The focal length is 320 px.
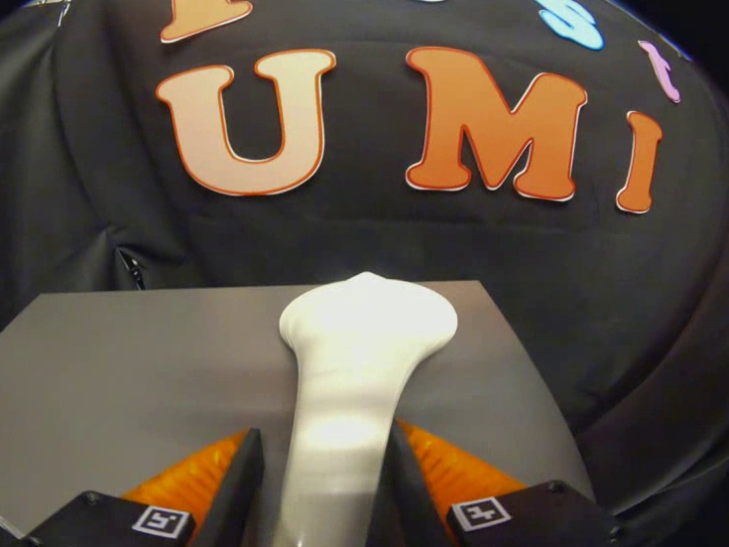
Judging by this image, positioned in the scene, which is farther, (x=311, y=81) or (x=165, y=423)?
(x=311, y=81)

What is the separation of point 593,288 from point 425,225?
18.85 inches

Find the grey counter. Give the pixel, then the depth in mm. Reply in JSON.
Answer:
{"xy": [95, 379], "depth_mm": 157}

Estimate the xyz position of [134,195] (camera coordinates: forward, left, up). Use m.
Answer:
(0.576, 0.502, 0.219)

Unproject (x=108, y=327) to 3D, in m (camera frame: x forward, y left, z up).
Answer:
(0.213, 0.219, -0.048)

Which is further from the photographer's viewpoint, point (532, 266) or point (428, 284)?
point (532, 266)

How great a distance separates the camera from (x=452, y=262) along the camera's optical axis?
2.134 ft

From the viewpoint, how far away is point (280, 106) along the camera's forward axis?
19.13 inches

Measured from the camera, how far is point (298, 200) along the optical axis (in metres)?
0.59

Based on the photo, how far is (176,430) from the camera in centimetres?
13.4

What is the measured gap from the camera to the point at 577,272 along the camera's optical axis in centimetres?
64.4

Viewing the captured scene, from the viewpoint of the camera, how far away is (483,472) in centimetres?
9.0

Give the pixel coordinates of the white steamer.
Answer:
[345, 399]

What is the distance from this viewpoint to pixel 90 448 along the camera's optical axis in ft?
0.35

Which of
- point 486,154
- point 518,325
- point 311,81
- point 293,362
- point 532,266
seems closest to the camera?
point 293,362

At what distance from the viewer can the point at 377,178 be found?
0.57 metres

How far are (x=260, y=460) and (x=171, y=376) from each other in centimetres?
9.3

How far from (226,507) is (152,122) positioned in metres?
0.72

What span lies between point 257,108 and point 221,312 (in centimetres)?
45.3
